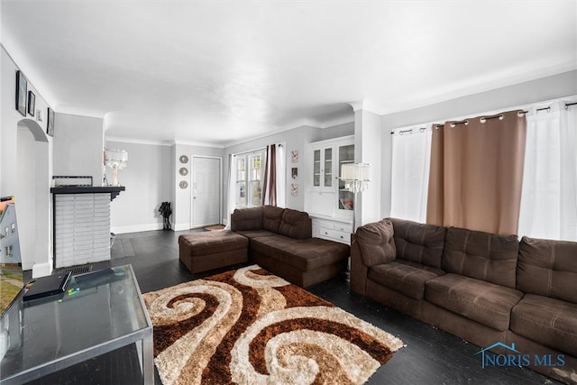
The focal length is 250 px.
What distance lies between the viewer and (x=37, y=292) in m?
1.80

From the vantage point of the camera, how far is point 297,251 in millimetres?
3355

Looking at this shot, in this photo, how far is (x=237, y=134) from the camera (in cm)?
595

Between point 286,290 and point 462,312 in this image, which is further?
point 286,290

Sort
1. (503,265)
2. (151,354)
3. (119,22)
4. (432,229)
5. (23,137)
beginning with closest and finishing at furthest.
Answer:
1. (151,354)
2. (119,22)
3. (503,265)
4. (432,229)
5. (23,137)

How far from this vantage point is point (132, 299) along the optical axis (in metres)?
1.83

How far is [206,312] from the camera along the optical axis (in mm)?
2504

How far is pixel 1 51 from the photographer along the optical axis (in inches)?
75.6

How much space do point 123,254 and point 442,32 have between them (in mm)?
5511

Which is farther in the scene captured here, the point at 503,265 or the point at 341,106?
the point at 341,106

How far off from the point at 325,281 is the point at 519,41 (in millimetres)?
3090

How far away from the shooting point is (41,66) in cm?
251

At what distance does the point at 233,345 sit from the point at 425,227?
2.48 metres

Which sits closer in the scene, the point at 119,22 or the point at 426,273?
the point at 119,22

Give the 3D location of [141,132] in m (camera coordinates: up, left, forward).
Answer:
(1.39, 3.43, 5.80)

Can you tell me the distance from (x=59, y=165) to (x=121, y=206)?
2813mm

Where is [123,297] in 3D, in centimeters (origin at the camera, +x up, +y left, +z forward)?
(-79, 124, 188)

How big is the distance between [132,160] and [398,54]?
6774 mm

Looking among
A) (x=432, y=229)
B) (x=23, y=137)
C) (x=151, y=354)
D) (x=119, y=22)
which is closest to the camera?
(x=151, y=354)

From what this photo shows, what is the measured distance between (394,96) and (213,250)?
11.0 ft

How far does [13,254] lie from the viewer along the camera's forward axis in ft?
5.54

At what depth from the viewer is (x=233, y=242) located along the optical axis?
13.0ft

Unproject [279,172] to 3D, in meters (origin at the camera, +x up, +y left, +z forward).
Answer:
(0.42, 0.20, 5.22)
